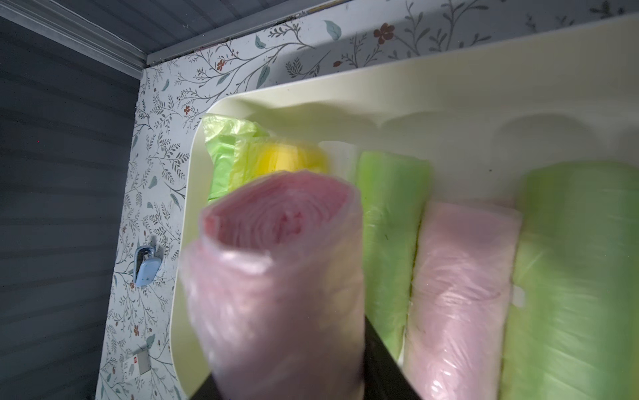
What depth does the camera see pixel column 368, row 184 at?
~151mm
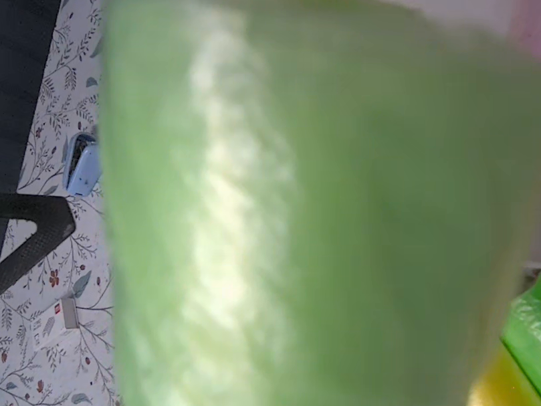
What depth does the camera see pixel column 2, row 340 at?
~523mm
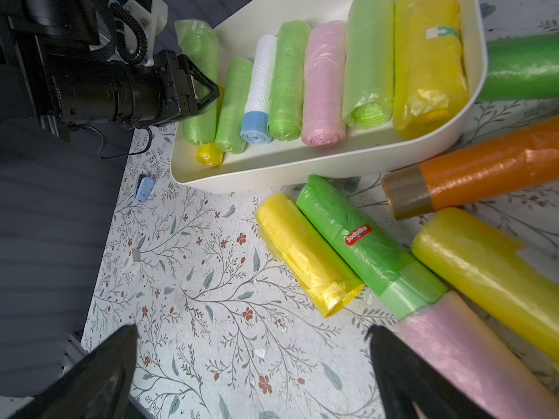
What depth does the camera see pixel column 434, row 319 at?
~182mm
